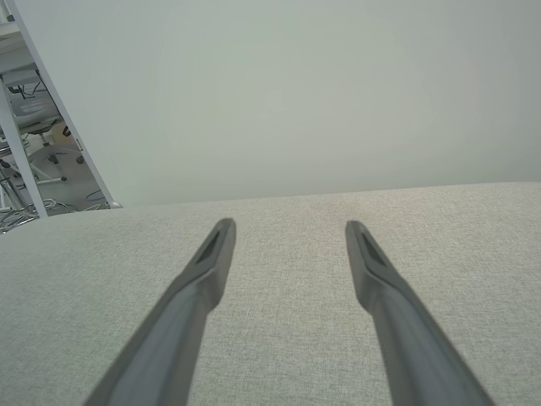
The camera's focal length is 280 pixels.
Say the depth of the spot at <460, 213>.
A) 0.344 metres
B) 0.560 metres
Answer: A)
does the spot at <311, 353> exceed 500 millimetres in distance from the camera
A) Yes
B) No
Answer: B)
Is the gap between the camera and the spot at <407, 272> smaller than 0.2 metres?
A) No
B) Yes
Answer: A)
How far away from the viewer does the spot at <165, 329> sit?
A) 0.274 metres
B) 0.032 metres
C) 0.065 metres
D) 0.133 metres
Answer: C)
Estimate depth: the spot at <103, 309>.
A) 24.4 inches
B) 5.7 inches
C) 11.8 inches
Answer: C)
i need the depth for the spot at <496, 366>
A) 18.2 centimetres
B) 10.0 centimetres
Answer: A)
